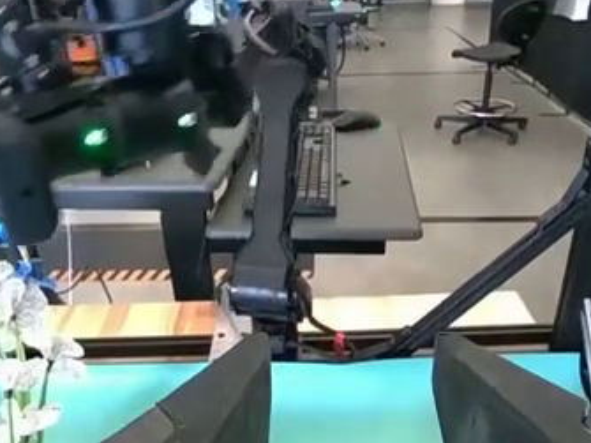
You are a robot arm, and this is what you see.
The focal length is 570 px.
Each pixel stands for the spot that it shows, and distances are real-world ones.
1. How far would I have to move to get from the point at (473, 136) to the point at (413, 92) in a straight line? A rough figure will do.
Roughly 112 centimeters in a straight line.
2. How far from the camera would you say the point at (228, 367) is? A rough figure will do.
It's roughly 9 centimeters from the lens.
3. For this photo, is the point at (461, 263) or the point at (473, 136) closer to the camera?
I'd say the point at (461, 263).
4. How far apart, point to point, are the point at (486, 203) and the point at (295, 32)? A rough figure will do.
Estimated: 282 centimeters.
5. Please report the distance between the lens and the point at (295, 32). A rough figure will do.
Somewhere near 58 centimeters.
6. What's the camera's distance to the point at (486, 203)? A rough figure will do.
Its depth is about 319 centimeters.
